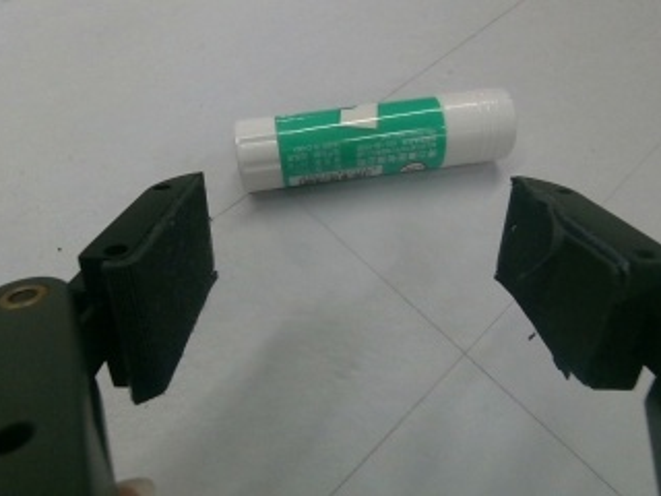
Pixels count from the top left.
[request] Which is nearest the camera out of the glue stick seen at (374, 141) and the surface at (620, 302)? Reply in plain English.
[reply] Of the glue stick seen at (374, 141) and the surface at (620, 302), the one in front from the camera's view is the surface at (620, 302).
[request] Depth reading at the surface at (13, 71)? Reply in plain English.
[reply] The surface at (13, 71) lies at roughly 8.0 in from the camera.
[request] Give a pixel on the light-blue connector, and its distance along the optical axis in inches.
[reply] I can't spot any light-blue connector.
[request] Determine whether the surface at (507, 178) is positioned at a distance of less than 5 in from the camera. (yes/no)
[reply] no
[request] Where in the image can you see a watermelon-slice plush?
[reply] I can't find the watermelon-slice plush in this picture.
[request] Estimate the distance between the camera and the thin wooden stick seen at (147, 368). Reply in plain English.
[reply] I can't find the thin wooden stick in this picture.
